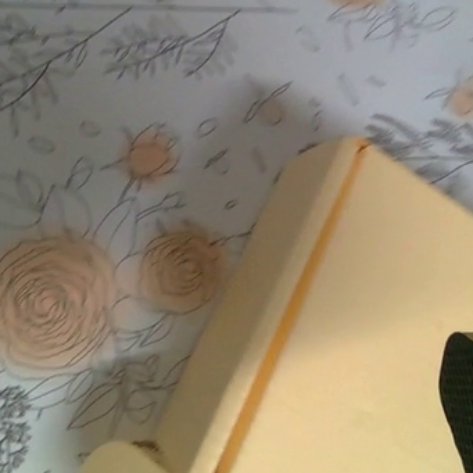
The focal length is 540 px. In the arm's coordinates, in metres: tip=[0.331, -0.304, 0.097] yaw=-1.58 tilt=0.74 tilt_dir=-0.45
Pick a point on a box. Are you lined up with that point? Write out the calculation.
Box: pixel (422, 303)
Going straight down, the gripper lands at: (119, 323)
Gap right in the image ≈ 0.079 m
Gap up in the image ≈ 0.006 m
Image right, in the arm's axes = (cos(yaw), sin(yaw)) = (cos(-1.58), sin(-1.58)) = (-0.009, -1.000)
Image up, in the arm's axes = (-sin(yaw), cos(yaw)) = (1.000, -0.009)
Move = gap right × image right + gap up × image up = 0.079 × (-0.009, -1.000) + 0.006 × (1.000, -0.009) = (0.005, -0.079) m
Target = tip + move = (0.331, -0.304) + (0.005, -0.079) = (0.336, -0.383) m
Distance to move = √(0.005² + (-0.079)²) = 0.079 m
Lined up (within 0.02 m)? 0.079 ≥ 0.02, so no
